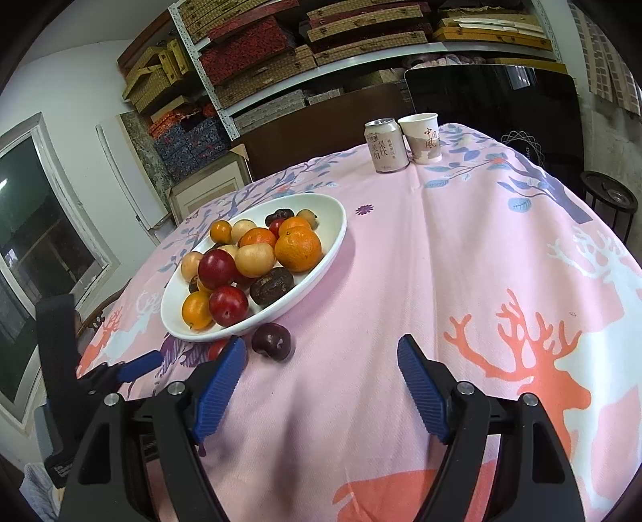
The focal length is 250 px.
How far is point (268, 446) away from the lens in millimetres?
137

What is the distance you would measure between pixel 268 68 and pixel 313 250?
45.23 inches

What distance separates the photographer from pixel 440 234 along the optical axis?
225mm

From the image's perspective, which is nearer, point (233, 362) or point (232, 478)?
point (233, 362)

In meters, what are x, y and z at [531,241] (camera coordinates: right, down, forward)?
(0.191, -0.031, 0.165)

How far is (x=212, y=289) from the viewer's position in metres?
0.23

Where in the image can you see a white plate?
(333,237)

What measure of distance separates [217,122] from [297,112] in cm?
50.8

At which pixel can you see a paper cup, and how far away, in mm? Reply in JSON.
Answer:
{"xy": [422, 137], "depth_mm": 341}

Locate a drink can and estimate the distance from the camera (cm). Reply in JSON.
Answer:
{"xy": [386, 145], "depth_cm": 36.0}

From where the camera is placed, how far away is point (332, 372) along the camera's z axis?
0.17 m

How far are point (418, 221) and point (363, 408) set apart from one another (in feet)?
0.67

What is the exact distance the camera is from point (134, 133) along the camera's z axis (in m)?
1.06

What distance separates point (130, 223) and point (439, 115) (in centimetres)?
171.6

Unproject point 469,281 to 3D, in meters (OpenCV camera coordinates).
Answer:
(0.113, 0.005, 0.168)

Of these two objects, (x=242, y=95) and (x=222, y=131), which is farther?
(x=222, y=131)

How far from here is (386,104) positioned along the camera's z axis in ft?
2.94

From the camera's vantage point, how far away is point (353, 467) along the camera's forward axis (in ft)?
0.36

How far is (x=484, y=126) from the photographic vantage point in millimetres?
766
